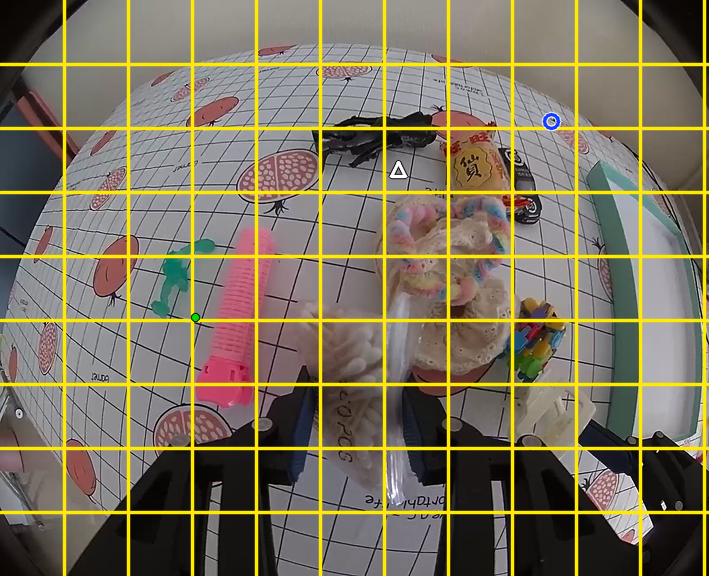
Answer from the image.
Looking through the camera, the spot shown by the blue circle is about 22.4 centimeters away.
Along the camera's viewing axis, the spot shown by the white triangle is 17.9 centimeters out.
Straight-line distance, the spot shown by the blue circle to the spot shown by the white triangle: 27.3 centimeters.
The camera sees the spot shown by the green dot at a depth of 14.6 centimeters.
